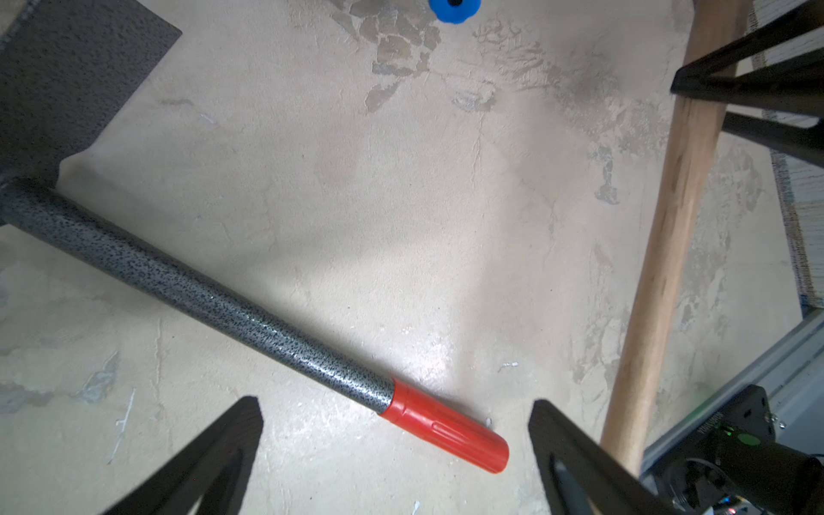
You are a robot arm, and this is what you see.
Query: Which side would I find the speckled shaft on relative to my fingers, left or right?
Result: Left for the speckled shaft.
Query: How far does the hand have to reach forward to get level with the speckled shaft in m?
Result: Close to 0.065 m.
